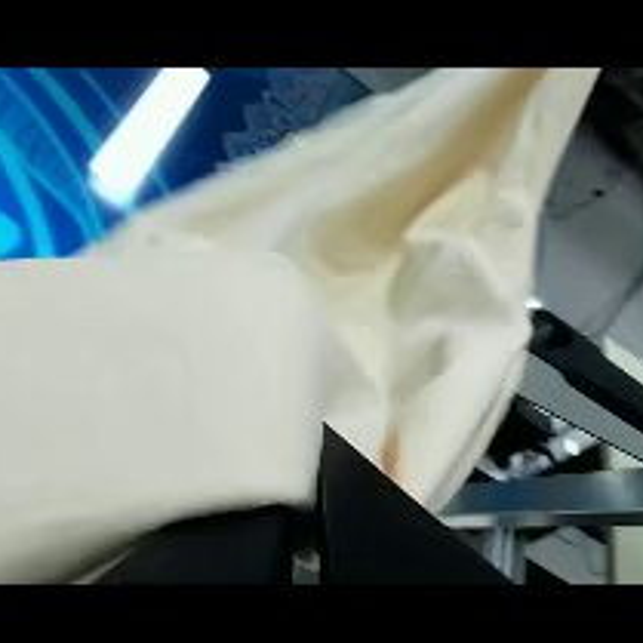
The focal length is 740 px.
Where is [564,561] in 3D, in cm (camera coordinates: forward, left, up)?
(80.2, -26.3, -26.1)

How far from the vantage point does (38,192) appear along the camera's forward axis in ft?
2.285

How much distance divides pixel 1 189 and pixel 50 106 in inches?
5.00

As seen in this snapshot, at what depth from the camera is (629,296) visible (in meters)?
1.211

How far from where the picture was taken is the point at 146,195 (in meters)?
0.770

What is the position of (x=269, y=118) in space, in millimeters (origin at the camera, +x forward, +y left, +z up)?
(945, 67, 259)

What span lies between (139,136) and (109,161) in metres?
0.058

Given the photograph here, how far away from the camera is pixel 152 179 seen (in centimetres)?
78.5

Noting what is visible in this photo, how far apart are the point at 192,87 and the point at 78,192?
24.3cm

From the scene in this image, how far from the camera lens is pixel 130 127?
80.3cm

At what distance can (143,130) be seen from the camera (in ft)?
2.661

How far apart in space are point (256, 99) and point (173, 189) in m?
0.223

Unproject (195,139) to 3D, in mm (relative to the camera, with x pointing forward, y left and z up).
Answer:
(851, 145, 209)

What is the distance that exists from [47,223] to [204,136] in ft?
0.806

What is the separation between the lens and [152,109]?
32.89 inches

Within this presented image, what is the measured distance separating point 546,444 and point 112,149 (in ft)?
1.862

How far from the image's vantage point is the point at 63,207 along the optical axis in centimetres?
70.3

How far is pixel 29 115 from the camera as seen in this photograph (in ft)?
2.404
